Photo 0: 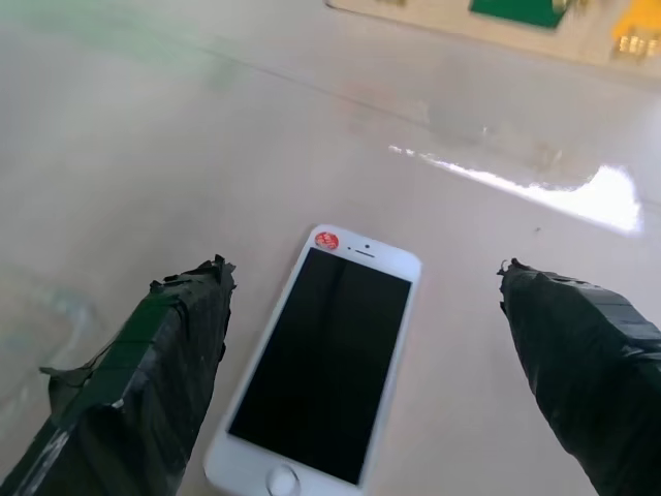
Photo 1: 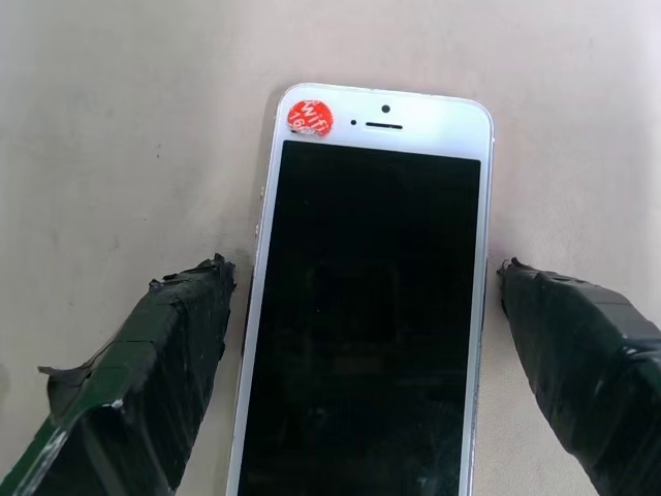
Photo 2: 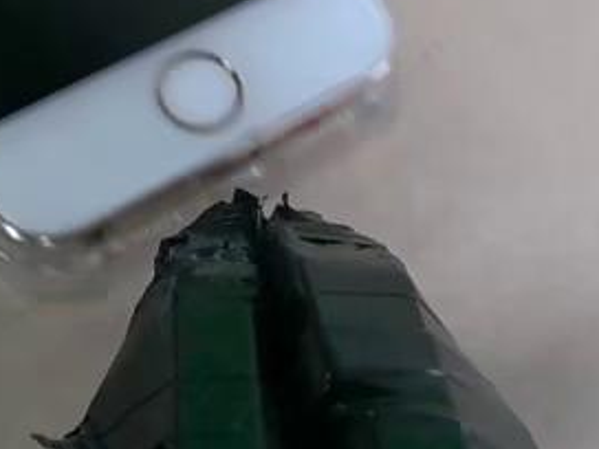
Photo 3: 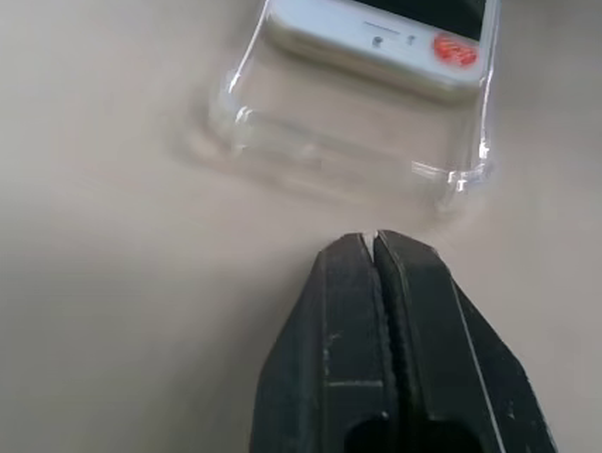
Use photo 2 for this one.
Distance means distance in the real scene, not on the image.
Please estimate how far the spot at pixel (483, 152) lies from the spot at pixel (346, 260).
5.3 centimetres
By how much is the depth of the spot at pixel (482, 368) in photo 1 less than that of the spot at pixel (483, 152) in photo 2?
2.6 centimetres
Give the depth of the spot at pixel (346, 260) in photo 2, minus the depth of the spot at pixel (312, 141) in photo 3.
-3.9 centimetres
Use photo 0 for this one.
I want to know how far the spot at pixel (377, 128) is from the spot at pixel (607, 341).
20.3 centimetres
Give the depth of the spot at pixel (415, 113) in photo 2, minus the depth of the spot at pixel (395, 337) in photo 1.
2.9 centimetres
